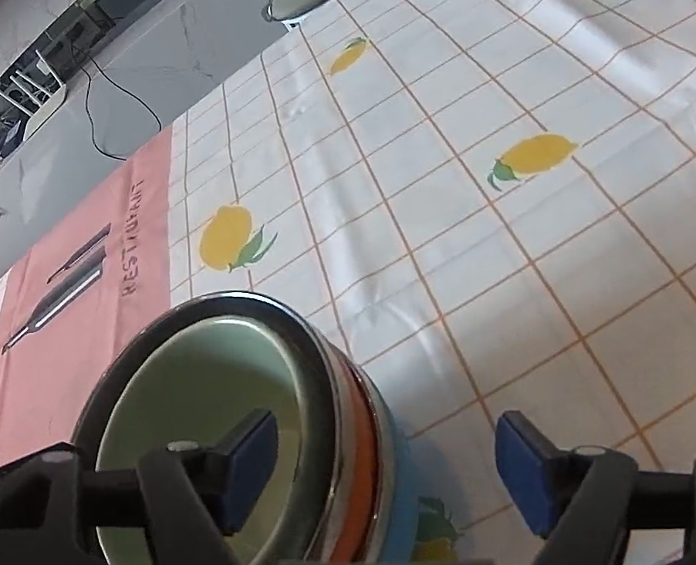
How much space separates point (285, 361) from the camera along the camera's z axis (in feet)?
0.519

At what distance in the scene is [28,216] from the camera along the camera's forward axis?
1.603 metres

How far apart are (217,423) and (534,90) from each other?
24.9cm

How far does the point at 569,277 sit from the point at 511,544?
0.112 metres

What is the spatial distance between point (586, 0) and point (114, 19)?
1.582 metres

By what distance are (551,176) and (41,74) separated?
1.691 meters

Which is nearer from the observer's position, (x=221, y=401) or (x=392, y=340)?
(x=221, y=401)

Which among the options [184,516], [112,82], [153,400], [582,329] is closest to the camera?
[184,516]

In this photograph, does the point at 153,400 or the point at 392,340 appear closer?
the point at 153,400

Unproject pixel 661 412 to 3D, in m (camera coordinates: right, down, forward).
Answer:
(0.110, 0.046, 0.180)

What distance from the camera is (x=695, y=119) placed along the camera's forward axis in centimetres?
23.2

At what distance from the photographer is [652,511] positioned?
77mm

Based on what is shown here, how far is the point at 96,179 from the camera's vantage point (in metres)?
1.582

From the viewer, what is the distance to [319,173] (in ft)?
1.209

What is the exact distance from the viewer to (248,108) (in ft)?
1.577

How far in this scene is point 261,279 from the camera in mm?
341

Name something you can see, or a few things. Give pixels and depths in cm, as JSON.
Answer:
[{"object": "checked lemon cloth", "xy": [552, 228], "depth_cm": 24.9}]

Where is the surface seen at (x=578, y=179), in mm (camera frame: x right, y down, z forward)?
(107, -48, 253)
